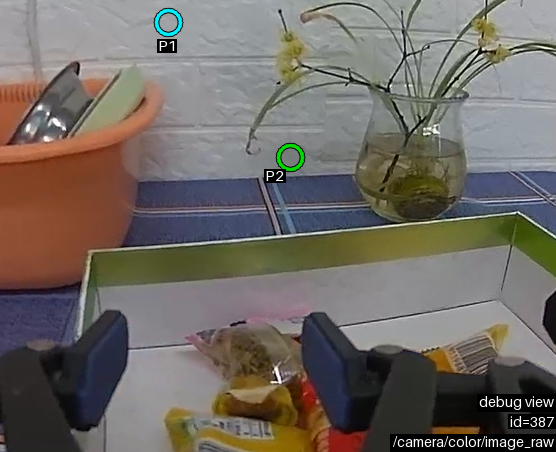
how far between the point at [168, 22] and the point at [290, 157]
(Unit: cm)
Roughly 20.4 centimetres in a straight line.
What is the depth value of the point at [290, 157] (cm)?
Maybe 62.9 centimetres.
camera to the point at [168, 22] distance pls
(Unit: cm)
Somewhere near 54.9 centimetres.
